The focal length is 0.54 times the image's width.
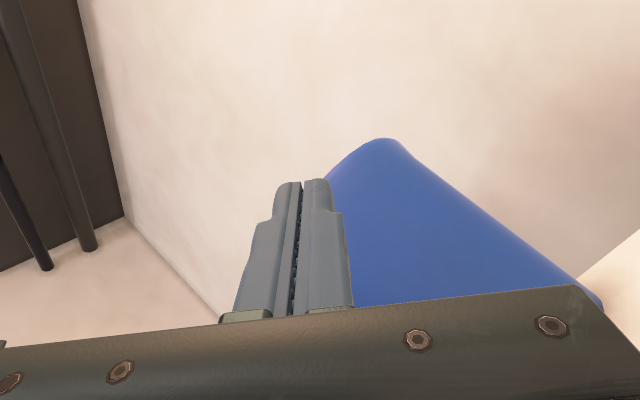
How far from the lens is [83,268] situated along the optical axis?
88.69 inches

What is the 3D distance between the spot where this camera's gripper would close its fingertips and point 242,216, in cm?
138.5

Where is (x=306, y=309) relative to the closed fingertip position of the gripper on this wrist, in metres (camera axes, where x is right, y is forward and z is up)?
(0.003, -0.069, -0.025)

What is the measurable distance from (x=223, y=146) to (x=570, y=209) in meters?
1.113

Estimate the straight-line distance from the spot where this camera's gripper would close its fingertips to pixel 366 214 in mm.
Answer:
205

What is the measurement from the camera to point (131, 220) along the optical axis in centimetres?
254.8

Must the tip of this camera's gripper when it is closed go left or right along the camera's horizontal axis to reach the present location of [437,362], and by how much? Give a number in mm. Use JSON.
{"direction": "right", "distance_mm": 23}

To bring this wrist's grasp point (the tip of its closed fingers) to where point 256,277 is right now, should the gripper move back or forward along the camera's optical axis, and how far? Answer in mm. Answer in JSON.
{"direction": "back", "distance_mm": 56}

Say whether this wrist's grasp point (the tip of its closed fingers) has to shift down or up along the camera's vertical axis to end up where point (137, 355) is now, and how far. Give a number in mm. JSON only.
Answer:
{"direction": "down", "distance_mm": 27}

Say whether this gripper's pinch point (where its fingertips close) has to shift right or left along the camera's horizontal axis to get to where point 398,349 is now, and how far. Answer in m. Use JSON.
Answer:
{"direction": "right", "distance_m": 0.018}

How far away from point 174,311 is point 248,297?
7.764 feet

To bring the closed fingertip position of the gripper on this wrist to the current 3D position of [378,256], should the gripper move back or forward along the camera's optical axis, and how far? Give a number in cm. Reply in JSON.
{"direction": "forward", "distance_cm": 18.5}

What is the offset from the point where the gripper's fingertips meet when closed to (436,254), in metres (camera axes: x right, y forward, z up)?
(0.115, 0.180, -0.051)

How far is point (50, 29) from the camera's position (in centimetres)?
161.6

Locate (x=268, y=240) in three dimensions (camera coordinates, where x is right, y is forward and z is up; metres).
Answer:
(-0.016, 0.111, -0.013)

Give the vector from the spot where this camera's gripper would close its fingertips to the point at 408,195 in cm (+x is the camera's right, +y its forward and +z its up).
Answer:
(9.6, 21.1, 0.5)

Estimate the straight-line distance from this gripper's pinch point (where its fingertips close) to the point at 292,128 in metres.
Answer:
0.951

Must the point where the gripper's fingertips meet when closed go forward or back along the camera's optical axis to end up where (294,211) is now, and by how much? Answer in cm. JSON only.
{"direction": "back", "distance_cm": 2.7}

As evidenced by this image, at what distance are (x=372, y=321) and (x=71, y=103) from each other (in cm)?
230.1

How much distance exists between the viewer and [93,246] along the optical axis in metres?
2.329
